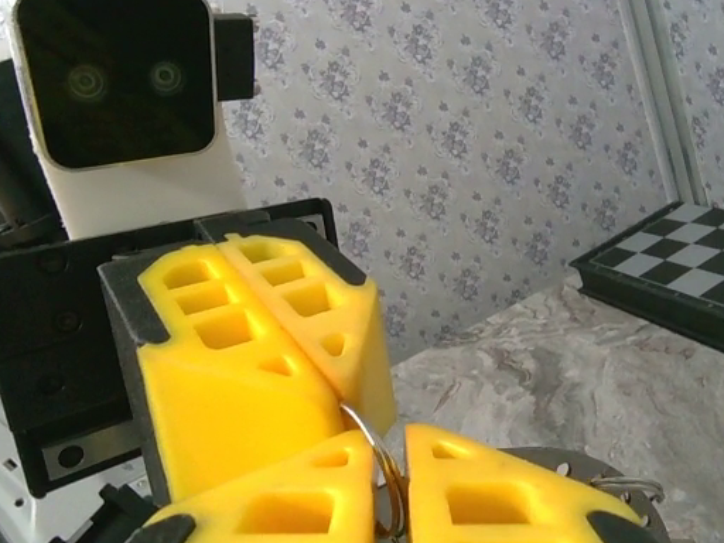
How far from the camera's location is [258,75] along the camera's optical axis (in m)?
0.656

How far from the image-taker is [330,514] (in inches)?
2.84

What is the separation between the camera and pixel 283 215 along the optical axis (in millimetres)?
176

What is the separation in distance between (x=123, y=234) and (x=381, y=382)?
0.259 feet

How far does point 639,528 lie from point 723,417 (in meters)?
0.467

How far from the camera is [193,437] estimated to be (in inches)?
3.86

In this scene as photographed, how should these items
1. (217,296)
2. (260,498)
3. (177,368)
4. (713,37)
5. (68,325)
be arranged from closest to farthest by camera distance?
(260,498) < (177,368) < (217,296) < (68,325) < (713,37)

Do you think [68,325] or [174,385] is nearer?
[174,385]

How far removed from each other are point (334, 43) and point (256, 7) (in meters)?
0.098

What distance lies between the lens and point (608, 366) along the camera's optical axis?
0.549 metres

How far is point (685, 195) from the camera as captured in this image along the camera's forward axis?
2.578 ft

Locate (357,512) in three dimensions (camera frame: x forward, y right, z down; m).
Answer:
(0.066, -0.001, 0.028)

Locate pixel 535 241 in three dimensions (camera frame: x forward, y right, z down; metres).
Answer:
(0.782, 0.249, -0.044)

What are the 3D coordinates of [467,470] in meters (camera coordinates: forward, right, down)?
(0.075, 0.014, 0.027)

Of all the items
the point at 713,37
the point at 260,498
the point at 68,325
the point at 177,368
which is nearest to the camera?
the point at 260,498

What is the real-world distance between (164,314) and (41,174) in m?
0.120

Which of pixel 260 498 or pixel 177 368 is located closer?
pixel 260 498

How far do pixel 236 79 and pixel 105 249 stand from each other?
5.8cm

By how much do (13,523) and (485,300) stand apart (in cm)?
59.2

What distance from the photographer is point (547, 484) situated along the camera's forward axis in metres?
0.071

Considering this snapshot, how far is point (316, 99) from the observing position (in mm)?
674

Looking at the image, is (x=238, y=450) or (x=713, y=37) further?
(x=713, y=37)

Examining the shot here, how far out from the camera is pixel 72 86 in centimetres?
12.8
